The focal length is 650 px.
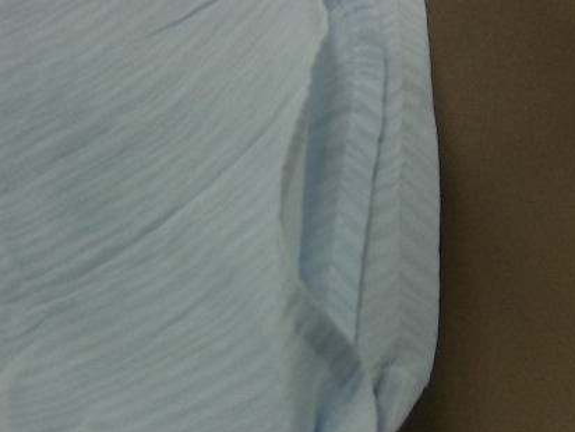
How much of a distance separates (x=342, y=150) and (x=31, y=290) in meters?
0.125

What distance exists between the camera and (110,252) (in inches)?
9.18

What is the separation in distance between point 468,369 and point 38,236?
0.523 feet

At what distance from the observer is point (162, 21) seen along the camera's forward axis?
0.753ft

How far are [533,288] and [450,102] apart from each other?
0.068 meters

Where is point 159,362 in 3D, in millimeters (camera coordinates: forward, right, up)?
(232, -46, -52)

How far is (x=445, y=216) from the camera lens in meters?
0.222

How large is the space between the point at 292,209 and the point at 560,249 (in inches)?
3.52

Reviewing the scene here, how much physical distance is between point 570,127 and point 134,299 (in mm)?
161

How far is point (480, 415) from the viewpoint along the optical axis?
8.77 inches

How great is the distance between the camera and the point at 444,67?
22.1 centimetres

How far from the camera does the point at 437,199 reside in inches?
8.68

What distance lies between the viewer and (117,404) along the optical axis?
0.766ft

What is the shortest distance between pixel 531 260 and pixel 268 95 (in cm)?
10.4

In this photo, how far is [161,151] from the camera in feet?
0.757

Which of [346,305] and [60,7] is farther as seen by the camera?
[60,7]

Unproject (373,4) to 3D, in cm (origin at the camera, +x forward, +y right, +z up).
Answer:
(22.0, 3.0, 7.3)

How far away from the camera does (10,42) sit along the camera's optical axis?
0.238 metres

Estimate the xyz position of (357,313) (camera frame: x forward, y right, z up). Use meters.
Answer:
(0.211, 0.023, -0.031)

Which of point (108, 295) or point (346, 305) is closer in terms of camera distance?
point (346, 305)
